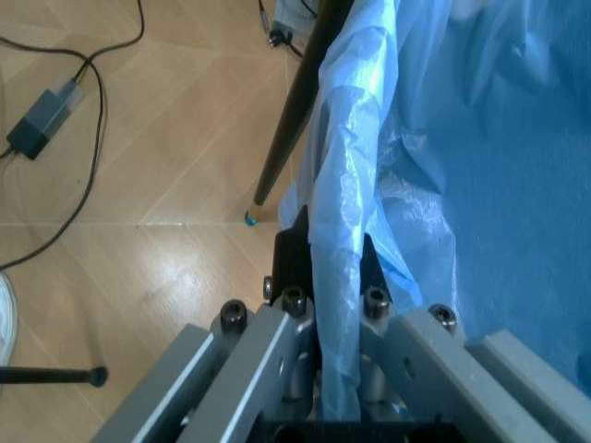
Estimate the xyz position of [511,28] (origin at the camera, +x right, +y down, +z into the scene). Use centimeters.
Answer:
(12.4, -8.3, 17.2)

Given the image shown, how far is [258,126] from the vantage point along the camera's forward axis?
882 mm

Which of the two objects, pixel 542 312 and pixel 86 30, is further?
pixel 86 30

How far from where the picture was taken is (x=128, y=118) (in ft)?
2.597

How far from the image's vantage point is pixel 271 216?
844mm

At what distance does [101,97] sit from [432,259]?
0.875 metres

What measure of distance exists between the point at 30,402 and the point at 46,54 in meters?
0.633

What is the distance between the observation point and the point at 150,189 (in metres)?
0.773

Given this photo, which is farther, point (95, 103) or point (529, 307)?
point (95, 103)

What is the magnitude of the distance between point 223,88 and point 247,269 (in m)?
0.405

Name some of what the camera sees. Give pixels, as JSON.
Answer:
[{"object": "crinkly blue bag liner", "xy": [346, 232]}]

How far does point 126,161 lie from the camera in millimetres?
770

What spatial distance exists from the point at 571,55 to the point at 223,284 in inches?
28.42

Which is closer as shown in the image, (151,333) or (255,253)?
(151,333)

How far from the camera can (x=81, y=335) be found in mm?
675

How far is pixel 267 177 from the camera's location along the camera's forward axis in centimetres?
64.1

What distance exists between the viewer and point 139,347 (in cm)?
70.0

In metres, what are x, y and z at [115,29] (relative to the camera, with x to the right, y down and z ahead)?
(-0.500, -0.401, 0.827)
